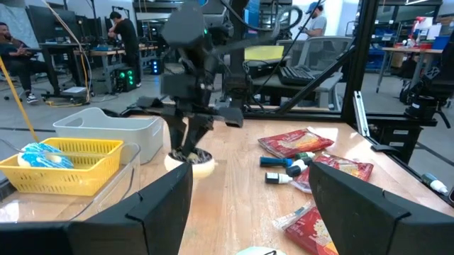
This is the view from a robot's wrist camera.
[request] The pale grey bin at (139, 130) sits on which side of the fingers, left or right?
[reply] Left
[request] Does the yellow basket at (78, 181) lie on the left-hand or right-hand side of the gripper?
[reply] Left
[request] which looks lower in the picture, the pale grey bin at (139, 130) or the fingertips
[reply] The fingertips
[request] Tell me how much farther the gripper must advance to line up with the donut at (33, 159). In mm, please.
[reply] 232 millimetres
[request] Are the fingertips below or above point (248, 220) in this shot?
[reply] Above
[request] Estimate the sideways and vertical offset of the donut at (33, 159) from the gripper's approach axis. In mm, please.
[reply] Left by 328 millimetres, then down by 116 millimetres
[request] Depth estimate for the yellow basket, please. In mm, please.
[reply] 362 millimetres
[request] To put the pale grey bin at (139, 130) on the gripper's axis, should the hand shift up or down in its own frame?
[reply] Down
